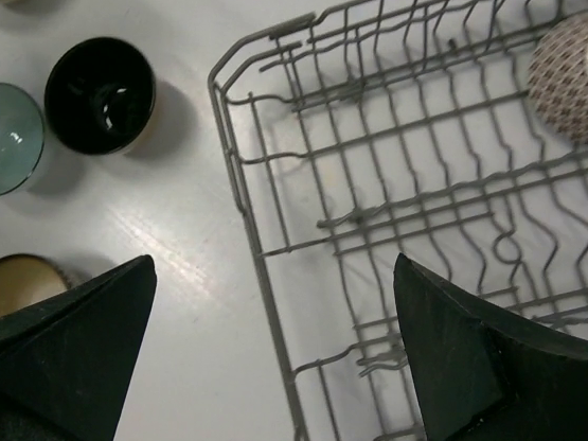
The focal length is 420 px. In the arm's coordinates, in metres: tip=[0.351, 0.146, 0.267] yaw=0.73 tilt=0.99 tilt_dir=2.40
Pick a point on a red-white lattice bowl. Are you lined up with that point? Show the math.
Red-white lattice bowl: at (575, 74)
Spot straight below the gripper: (325, 261)
Gap right in the image ≈ 0.205 m
Gap up in the image ≈ 0.147 m
Image right, in the arm's axes = (cos(yaw), sin(yaw)) = (cos(0.73), sin(0.73)) = (0.745, 0.667)
Image up, in the arm's axes = (-sin(yaw), cos(yaw)) = (-0.667, 0.745)
Move = gap right * image right + gap up * image up = 0.205 * (0.745, 0.667) + 0.147 * (-0.667, 0.745) = (0.055, 0.246) m
Target = tip + move = (0.351, 0.146) + (0.055, 0.246) = (0.406, 0.392) m
Length of the move = sqrt(0.055^2 + 0.246^2) = 0.252 m
Lined up (within 0.02 m)? 0.252 >= 0.02, so no
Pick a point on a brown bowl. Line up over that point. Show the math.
Brown bowl: at (9, 286)
Spot straight below the gripper: (325, 261)
Gap right in the image ≈ -0.310 m
Gap up in the image ≈ -0.026 m
Image right, in the arm's axes = (cos(yaw), sin(yaw)) = (cos(0.73), sin(0.73)) = (0.745, 0.667)
Image up, in the arm's axes = (-sin(yaw), cos(yaw)) = (-0.667, 0.745)
Move = gap right * image right + gap up * image up = -0.310 * (0.745, 0.667) + (-0.026) * (-0.667, 0.745) = (-0.214, -0.226) m
Target = tip + move = (0.351, 0.146) + (-0.214, -0.226) = (0.137, -0.080) m
Length of the move = sqrt((-0.214)^2 + (-0.226)^2) = 0.311 m
Lined up already (within 0.02 m)? 0.311 >= 0.02, so no
